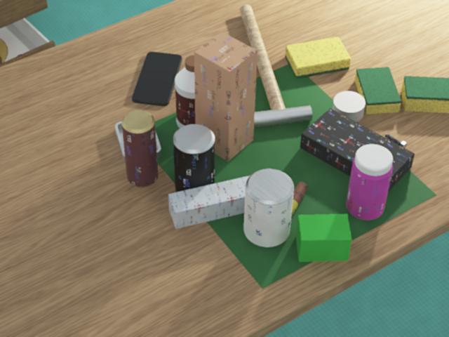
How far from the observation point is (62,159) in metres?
1.566

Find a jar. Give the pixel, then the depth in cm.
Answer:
(369, 182), 140.6 cm

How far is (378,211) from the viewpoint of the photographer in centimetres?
146.2

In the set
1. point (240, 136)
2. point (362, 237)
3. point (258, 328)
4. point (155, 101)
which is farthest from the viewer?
point (155, 101)

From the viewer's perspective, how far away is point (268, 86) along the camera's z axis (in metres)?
1.666

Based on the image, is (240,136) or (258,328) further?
(240,136)

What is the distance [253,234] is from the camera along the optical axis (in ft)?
4.661

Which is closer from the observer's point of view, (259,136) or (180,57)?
(259,136)

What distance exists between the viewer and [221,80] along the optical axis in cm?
144.5

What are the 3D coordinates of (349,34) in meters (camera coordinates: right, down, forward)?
(0.251, -0.269, 1.814)

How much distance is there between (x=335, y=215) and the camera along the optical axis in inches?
55.64

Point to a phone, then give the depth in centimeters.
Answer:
[157, 78], 170.2 centimeters

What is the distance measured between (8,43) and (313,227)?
6.802 ft

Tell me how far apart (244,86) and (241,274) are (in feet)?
1.007

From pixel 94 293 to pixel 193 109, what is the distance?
14.95 inches

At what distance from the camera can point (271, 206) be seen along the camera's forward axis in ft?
4.464

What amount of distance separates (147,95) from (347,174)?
1.310ft

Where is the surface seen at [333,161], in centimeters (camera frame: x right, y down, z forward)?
(18.6, -1.3, 154.9)

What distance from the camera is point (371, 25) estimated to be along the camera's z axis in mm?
1833
